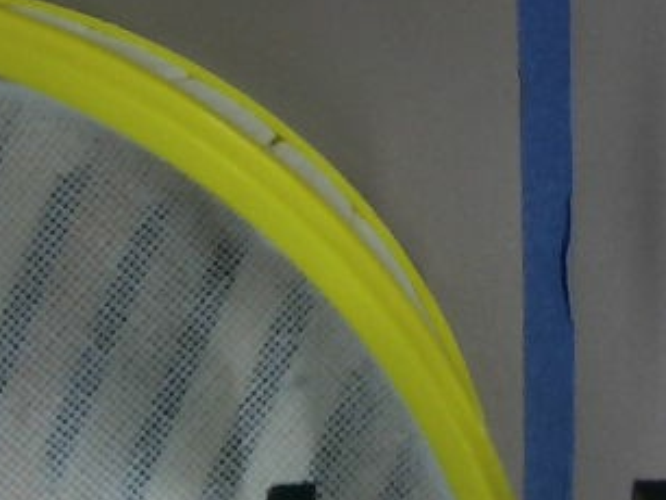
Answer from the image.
* **nearer to lens (the spot at pixel (x=173, y=175) / the spot at pixel (x=425, y=185)):** the spot at pixel (x=173, y=175)
* **the spot at pixel (x=99, y=335) z distance from camera:** 0.17 m
* **depth reading for the spot at pixel (x=471, y=281):** 0.19 m
* **the spot at pixel (x=114, y=35) / the spot at pixel (x=425, y=185) distance:** 0.06 m
* **the spot at pixel (x=475, y=294) compared to the spot at pixel (x=42, y=125), nearer:** the spot at pixel (x=42, y=125)
